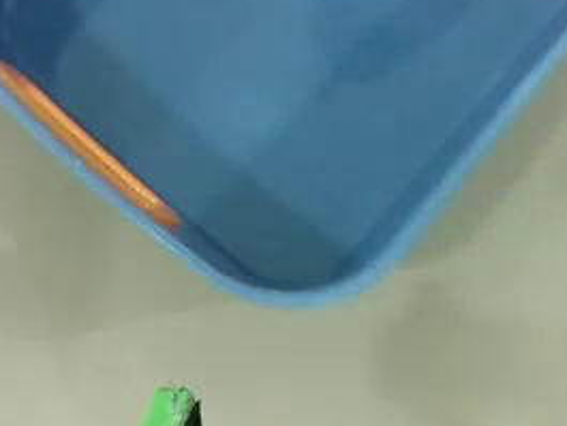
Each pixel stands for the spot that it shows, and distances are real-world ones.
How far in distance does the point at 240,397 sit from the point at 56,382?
7.7 centimetres

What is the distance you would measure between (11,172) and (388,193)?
0.158 meters

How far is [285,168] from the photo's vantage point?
1.010 feet

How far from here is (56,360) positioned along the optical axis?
1.012 ft

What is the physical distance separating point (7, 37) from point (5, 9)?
1.2cm

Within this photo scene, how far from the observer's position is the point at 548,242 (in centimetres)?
31.2

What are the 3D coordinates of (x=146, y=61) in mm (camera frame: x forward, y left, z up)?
(314, 57, 62)

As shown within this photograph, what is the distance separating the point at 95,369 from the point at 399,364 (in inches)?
4.87

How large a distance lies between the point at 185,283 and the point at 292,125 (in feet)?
0.252

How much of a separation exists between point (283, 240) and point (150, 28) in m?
0.104

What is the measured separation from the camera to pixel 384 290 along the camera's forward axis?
1.019 ft

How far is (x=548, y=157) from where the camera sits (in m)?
0.316

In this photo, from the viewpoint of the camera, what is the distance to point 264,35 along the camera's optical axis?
316 mm

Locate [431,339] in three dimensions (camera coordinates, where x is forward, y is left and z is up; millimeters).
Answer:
(308, -59, -51)

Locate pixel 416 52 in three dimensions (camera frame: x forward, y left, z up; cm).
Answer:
(31.4, -5.4, 6.7)

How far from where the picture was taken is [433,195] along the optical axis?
0.712 feet

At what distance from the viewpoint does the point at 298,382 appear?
30.7cm

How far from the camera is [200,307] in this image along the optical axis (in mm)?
310
